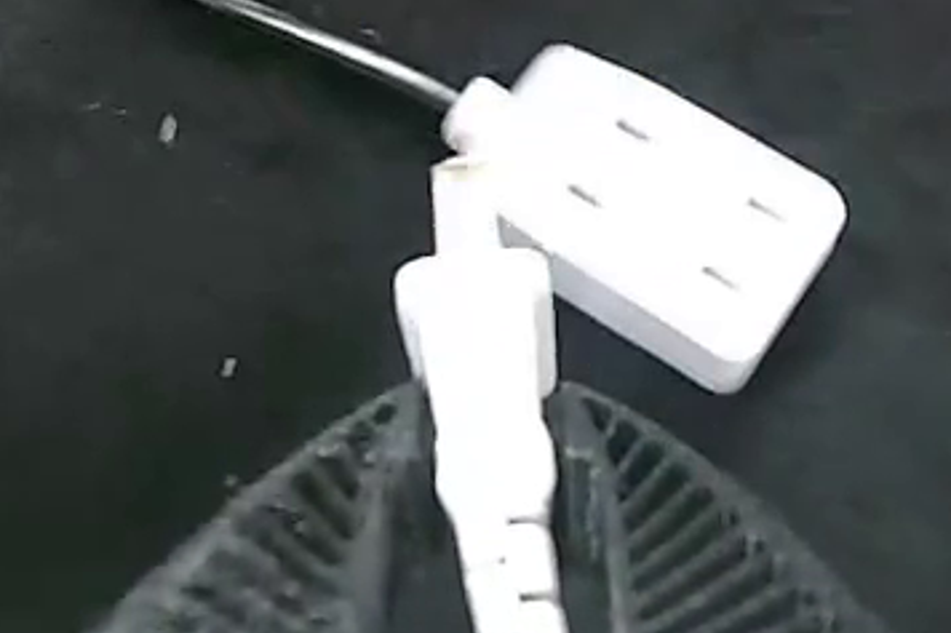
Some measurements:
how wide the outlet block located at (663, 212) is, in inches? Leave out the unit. 1.3
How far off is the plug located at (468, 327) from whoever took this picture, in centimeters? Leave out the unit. 12.6
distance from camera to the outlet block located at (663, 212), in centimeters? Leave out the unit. 16.1
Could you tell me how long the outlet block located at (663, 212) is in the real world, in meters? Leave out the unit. 0.057
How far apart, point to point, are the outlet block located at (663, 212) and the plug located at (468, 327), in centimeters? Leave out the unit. 4.4
